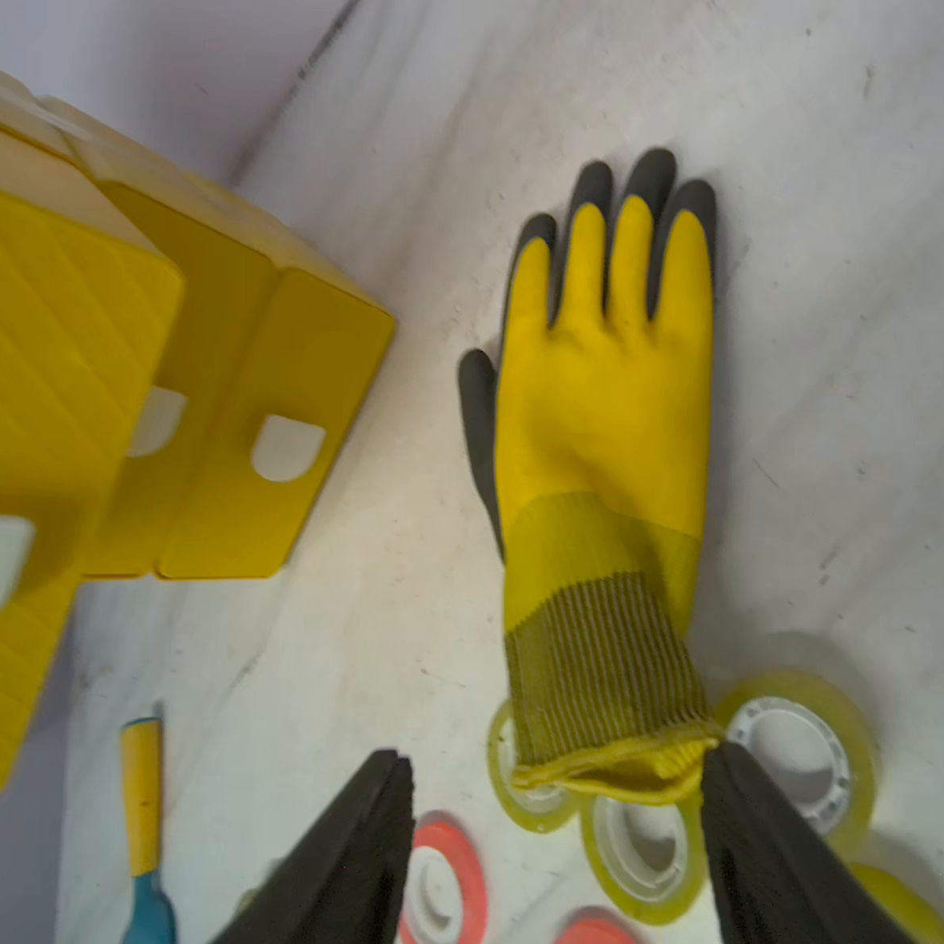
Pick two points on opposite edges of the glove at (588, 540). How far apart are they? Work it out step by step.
Actual size ≈ 23.2 cm
Edges: (586, 167), (590, 792)
Size in the image = √((590 − 586)² + (792 − 167)²) = 625 px
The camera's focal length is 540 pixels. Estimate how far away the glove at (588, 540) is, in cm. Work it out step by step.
Depth = focal length × actual size ÷ size in the image = 540 × 23.2 ÷ 625 = 20.0 cm
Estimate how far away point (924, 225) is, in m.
0.177
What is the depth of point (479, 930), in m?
0.230
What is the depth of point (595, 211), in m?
0.226
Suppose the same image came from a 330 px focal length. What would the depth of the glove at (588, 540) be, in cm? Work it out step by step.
Depth = focal length × actual size ÷ size in the image = 330 × 23.2 ÷ 625 = 12.2 cm
